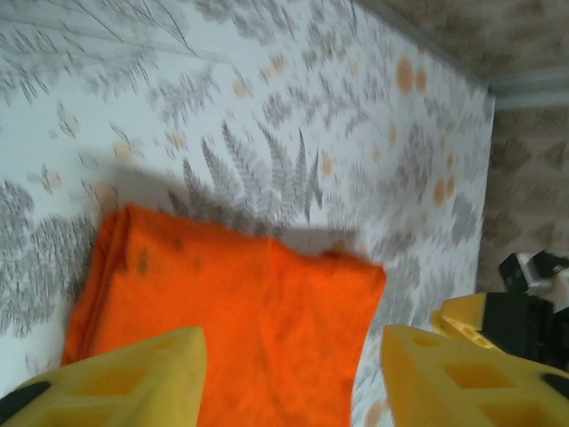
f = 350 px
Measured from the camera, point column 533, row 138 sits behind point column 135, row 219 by 459 millimeters.
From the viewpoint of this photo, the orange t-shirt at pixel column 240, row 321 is 221 millimeters away.
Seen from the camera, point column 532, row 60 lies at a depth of 515 millimeters.
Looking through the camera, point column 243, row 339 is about 228 millimeters away.
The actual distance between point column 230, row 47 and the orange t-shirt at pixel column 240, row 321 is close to 177 millimeters.
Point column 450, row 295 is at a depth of 565 millimeters.
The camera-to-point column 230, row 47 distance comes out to 223 millimeters.
